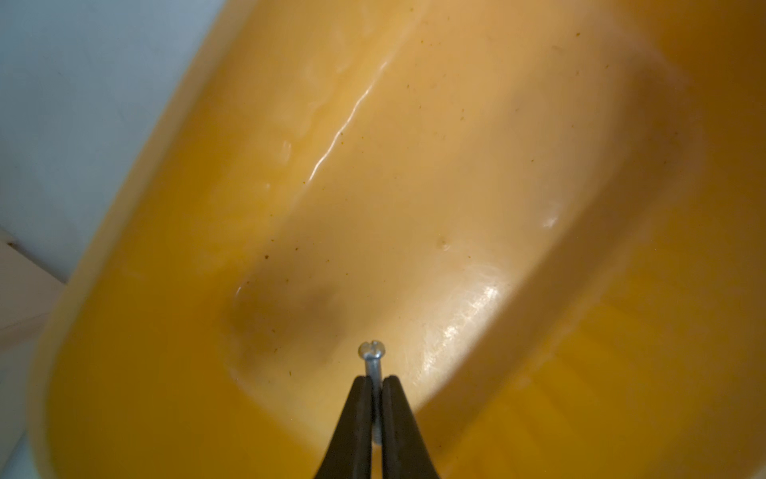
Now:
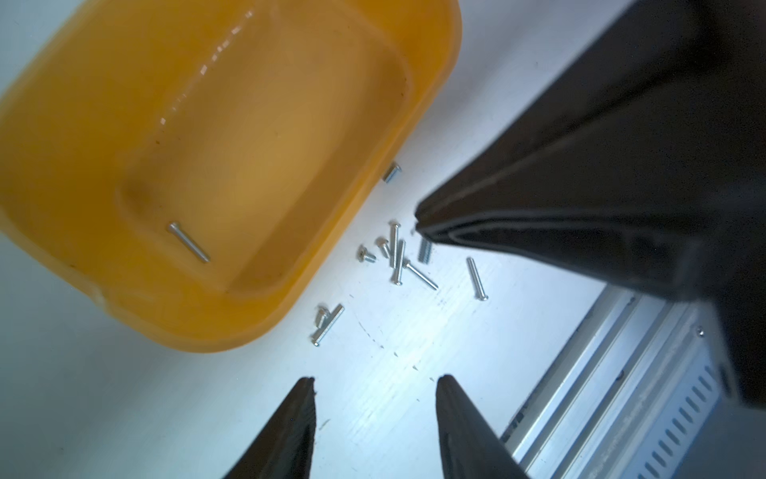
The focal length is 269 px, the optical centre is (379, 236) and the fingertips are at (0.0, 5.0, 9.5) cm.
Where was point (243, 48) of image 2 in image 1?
[392, 92]
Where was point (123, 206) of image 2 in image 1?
[225, 353]
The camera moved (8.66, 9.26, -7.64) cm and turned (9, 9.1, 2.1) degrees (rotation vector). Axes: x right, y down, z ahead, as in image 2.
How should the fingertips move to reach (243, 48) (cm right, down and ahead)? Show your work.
In image 1: (392, 92)
Lens distortion: small
Corrected for the turn = (392, 92) rotated by (-9, -9.1, -2.1) degrees = (345, 142)
Disparity in x = 345 − 243 = 102 px
Pixels from centre = 345 − 379 = -34 px
Depth = (focal length × move right − pixels from centre × move ahead) ÷ disparity = (269 × 8.66 − (-34) × (-7.64)) ÷ 102 = (2329.54 − 259.76) ÷ 102 = 2069.78 ÷ 102 = 20.3 cm
Right of the camera ≈ -10.3 cm
Down from the camera ≈ -13.3 cm
From the fingertips = (right, down, depth) − fingertips = (-10.3, -13.3, 20.3) − (0.0, 5.0, 9.5) = (-10.3, -18.3, 10.8) cm
Is that point where the fingertips would close? no
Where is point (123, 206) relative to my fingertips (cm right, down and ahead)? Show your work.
In image 1: (225, 353)
Lens distortion: small
Corrected for the turn = (225, 353) rotated by (-9, -9.1, -2.1) degrees = (149, 434)
Disparity in y = 434 − 206 = 228 px
Pixels from centre = 434 − 236 = 198 px
Depth = (focal length × move down − pixels from centre × move ahead) ÷ disparity = (269 × 9.26 − 198 × (-7.64)) ÷ 228 = (2490.94 − (-1512.72)) ÷ 228 = 4003.66 ÷ 228 = 17.6 cm
Right of the camera ≈ -16.9 cm
Down from the camera ≈ -1.8 cm
From the fingertips = (right, down, depth) − fingertips = (-16.9, -1.8, 17.6) − (0.0, 5.0, 9.5) = (-16.9, -6.8, 8.1) cm
Is that point where the fingertips would close? no
